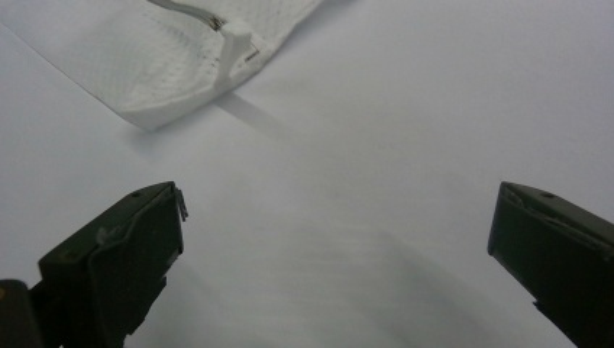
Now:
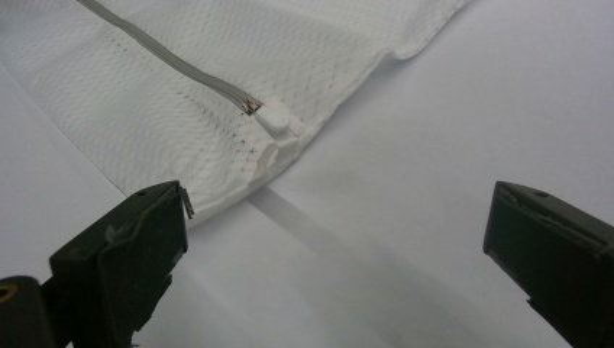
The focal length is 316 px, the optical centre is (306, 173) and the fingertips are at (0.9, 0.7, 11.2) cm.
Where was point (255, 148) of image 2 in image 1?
[220, 55]
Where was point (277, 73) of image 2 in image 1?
out of view
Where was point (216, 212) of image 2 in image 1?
[186, 112]
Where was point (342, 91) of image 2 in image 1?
[300, 11]
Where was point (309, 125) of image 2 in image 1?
[270, 42]
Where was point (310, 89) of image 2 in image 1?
[271, 9]
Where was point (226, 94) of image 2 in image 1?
[195, 16]
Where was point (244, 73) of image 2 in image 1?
out of view
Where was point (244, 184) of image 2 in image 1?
[209, 84]
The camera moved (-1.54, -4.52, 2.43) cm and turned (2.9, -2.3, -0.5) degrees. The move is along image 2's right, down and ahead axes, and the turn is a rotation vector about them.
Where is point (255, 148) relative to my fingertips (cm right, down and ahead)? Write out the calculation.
Same point in image 1: (220, 55)
Lens distortion: small
Without the rotation = (220, 55) rotated by (-2.9, 2.3, 0.5) degrees = (236, 73)
Shift in y = 73 - 148 = -75 px
Pixels from centre = 73 - 173 = -100 px
Depth = (focal length · move down - pixels from centre · move ahead) / shift = (316 · (-4.52) - (-100) · 2.43) / (-75) = (-1428.32 - (-243)) / (-75) = -1185.32 / (-75) = 15.8 cm
Right of the camera = (x - centre x) · depth / focal length = (255 - 306) · 15.8 / 316 = -2.6 cm
Down from the camera = (y - centre y) · depth / focal length = (148 - 173) · 15.8 / 316 = -1.2 cm
From the fingertips = (right, down, depth) - fingertips = (-2.6, -1.2, 15.8) - (0.9, 0.7, 11.2) = (-3.5, -1.9, 4.6) cm
Between the fingers? no
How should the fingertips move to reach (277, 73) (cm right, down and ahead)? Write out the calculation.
Same point in image 1: out of view, so can't triangulate
Depth by eye ≈ 18.8 cm
Right of the camera = (x - centre x) · depth / focal length = (277 - 306) · 18.8 / 316 = -1.7 cm
Down from the camera = (y - centre y) · depth / focal length = (73 - 173) · 18.8 / 316 = -5.9 cm
From the fingertips = (right, down, depth) - fingertips = (-1.7, -5.9, 18.8) - (0.9, 0.7, 11.2) = (-2.6, -6.6, 7.6) cm
Between the fingers? no
